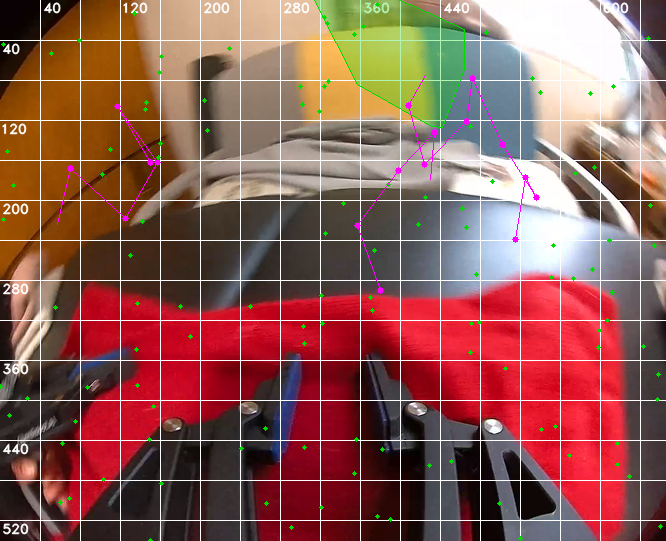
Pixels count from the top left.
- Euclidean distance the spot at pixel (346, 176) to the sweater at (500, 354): 20.7 inches
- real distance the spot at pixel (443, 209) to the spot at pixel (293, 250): 6.5 inches
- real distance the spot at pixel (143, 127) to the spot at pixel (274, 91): 32.6 inches
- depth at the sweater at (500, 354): 4.1 inches
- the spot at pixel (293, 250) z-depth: 9.5 inches
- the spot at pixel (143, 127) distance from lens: 33.1 inches
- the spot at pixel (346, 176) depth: 21.3 inches
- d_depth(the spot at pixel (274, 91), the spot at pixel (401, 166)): 4.5 inches
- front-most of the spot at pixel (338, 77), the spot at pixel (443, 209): The spot at pixel (443, 209)
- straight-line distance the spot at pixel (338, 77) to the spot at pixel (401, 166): 15.3 inches
